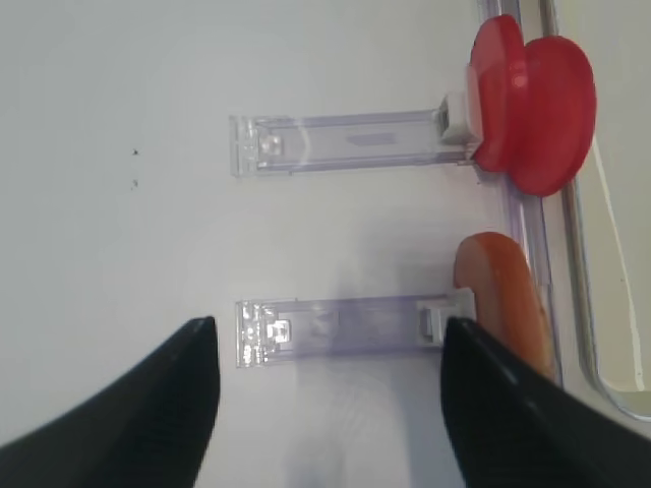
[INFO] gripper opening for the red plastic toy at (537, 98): 5.4 centimetres.
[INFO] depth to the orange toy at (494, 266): 21.6 centimetres.
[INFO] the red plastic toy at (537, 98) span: 7.9 centimetres.
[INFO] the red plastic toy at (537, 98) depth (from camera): 25.2 centimetres.
